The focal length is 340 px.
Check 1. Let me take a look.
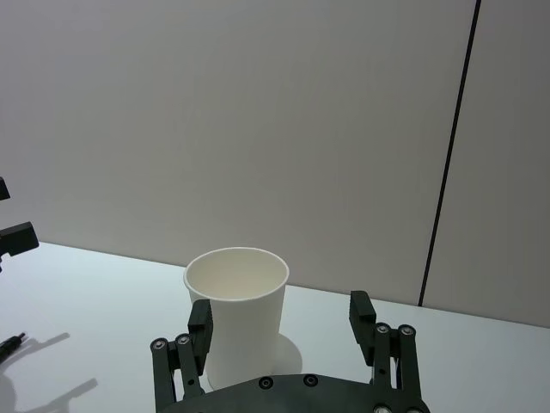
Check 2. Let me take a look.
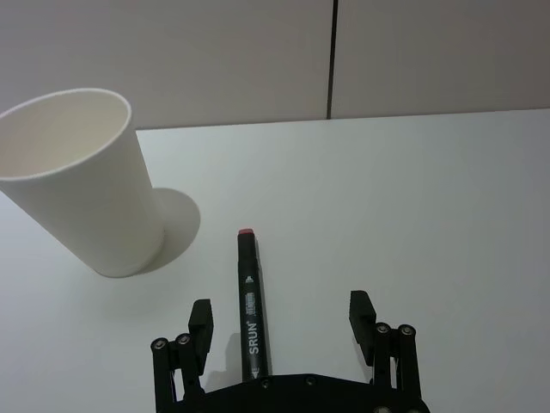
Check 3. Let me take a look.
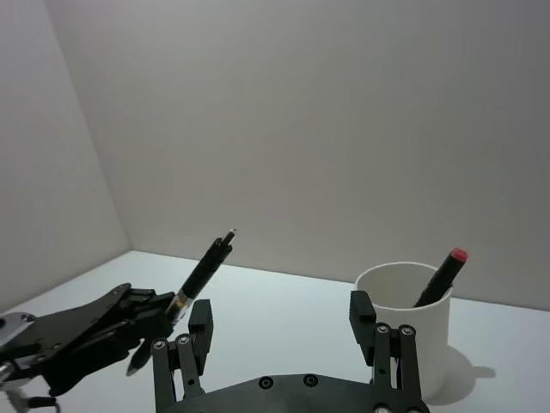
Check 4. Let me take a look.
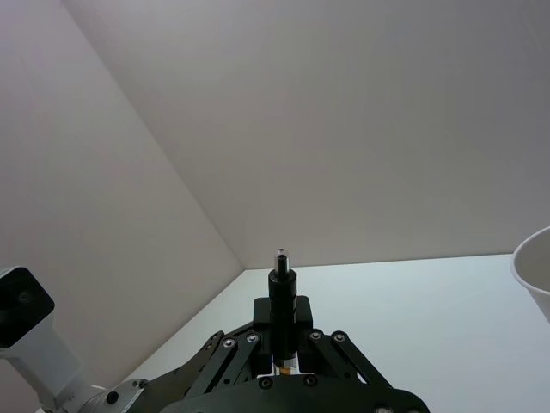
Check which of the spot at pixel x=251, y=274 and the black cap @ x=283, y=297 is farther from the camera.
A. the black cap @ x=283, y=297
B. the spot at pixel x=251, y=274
B. the spot at pixel x=251, y=274

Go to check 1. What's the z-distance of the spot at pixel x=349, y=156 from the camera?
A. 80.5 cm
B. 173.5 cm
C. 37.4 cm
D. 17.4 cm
C. 37.4 cm

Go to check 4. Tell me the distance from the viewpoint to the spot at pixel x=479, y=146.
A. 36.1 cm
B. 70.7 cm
A. 36.1 cm

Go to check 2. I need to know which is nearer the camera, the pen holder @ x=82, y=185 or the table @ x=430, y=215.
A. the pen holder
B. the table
A. the pen holder

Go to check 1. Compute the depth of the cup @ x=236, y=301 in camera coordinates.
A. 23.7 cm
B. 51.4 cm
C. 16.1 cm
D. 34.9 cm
A. 23.7 cm

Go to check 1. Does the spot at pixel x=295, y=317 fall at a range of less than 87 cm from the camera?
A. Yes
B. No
A. Yes

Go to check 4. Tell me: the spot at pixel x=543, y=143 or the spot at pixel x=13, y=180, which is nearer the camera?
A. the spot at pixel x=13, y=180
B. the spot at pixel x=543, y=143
B. the spot at pixel x=543, y=143

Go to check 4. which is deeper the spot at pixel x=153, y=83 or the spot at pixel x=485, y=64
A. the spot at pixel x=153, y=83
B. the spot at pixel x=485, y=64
A. the spot at pixel x=153, y=83

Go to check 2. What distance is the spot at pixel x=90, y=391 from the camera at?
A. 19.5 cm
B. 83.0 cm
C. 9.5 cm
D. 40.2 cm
A. 19.5 cm

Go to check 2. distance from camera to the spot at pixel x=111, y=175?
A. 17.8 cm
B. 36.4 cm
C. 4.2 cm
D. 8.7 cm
A. 17.8 cm

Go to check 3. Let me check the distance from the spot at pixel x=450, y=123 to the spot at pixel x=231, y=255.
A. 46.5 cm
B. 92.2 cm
A. 46.5 cm

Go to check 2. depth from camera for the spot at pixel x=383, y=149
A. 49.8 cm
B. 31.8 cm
B. 31.8 cm

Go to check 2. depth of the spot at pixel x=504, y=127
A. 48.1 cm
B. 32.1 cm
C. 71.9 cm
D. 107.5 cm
B. 32.1 cm

